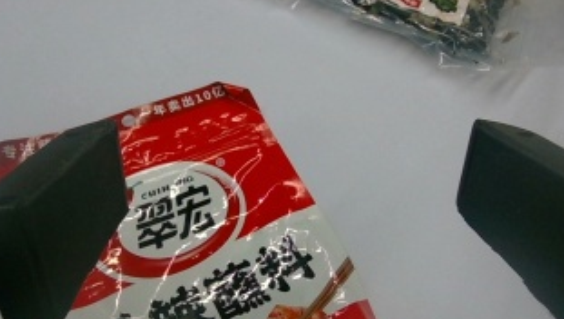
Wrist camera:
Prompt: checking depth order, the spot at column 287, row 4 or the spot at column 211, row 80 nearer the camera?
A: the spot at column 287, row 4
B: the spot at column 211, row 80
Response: B

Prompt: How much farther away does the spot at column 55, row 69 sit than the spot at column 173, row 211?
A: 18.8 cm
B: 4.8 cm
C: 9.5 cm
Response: B

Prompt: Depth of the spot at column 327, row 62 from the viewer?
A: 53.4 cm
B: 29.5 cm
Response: B

